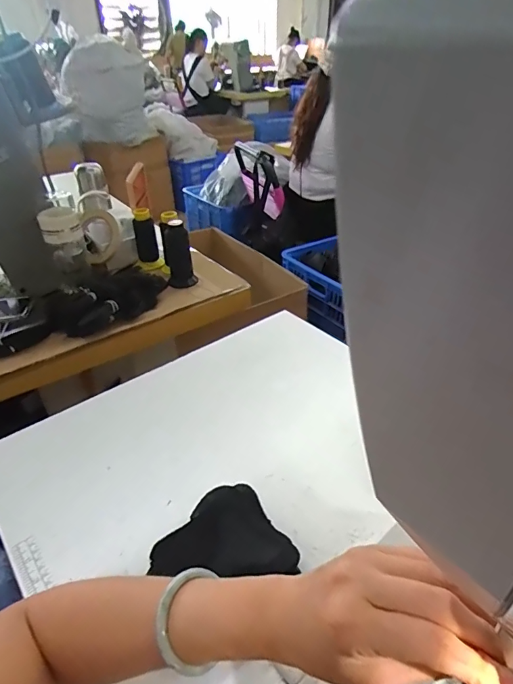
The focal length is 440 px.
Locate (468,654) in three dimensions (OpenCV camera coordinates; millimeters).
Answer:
(92, 136, 190)

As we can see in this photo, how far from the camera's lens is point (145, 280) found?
0.77 meters

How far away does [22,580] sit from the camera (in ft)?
1.41

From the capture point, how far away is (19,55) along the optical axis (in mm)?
660

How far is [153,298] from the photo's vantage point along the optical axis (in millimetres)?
777

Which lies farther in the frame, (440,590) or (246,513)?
(246,513)

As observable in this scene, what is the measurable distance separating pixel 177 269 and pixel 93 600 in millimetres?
618

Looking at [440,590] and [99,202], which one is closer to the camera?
[440,590]

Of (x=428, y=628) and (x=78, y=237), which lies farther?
(x=78, y=237)

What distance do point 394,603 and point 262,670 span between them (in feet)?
0.73

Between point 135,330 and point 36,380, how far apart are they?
17.5 centimetres

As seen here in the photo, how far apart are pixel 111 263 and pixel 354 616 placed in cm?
82.6

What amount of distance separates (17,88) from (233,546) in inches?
29.65

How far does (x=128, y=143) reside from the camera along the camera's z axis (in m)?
2.44

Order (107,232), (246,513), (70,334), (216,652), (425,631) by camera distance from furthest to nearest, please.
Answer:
(107,232), (70,334), (246,513), (216,652), (425,631)

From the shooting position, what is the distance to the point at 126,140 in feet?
7.86

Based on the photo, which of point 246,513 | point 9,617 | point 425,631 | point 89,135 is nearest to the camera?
point 425,631

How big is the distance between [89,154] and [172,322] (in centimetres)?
223.6

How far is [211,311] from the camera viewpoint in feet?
2.82

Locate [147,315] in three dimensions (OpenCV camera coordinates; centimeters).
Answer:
(-19.0, -4.7, 76.0)

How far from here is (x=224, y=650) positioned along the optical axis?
270 mm

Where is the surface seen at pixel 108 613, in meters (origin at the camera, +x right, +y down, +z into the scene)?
(-0.105, 0.192, 0.309)

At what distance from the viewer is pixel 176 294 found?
835mm
